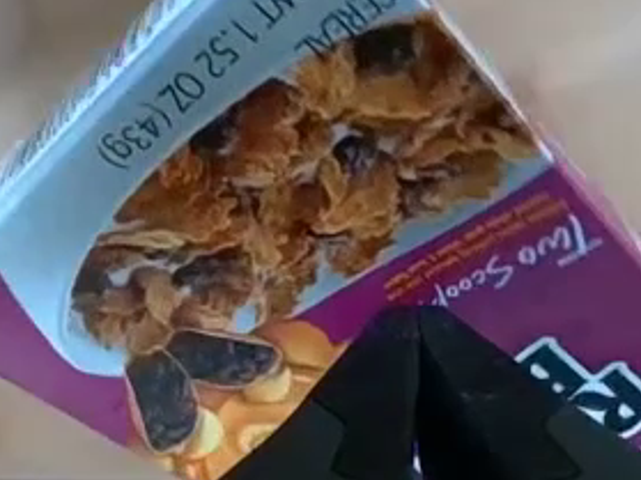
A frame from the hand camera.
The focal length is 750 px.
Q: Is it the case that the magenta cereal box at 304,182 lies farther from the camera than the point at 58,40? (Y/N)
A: N.
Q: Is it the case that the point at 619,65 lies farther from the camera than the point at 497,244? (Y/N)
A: Y.
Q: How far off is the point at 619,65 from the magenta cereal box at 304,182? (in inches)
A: 2.7
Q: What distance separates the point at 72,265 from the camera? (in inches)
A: 3.9
